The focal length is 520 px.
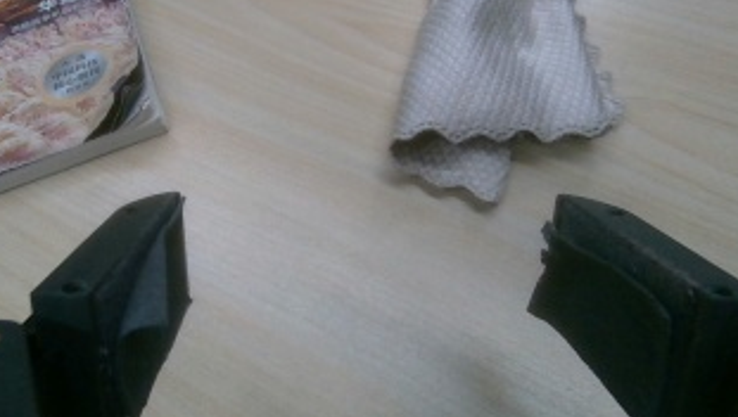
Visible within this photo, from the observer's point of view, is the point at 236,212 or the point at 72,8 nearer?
the point at 236,212

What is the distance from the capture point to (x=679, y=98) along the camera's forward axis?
0.180 metres

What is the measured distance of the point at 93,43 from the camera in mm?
182

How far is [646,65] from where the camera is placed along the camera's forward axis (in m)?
0.186

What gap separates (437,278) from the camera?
147 mm

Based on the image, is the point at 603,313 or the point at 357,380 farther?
the point at 357,380

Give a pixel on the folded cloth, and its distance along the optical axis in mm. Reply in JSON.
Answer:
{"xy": [501, 55], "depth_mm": 184}

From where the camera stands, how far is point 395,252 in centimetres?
15.1

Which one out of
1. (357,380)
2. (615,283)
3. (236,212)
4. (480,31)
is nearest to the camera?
(615,283)

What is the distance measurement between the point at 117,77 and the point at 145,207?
0.376 ft

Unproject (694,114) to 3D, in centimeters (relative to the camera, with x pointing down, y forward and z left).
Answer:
(-3.1, 17.6, -10.5)

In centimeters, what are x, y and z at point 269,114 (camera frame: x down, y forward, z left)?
(-3.2, 17.4, 3.5)

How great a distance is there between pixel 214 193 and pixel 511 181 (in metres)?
0.092

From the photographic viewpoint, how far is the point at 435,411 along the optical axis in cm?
13.1

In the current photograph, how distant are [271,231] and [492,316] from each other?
6.7 cm

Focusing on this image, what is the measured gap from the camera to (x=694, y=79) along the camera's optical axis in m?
0.184

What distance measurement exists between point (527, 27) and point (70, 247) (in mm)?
175

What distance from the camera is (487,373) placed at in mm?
136
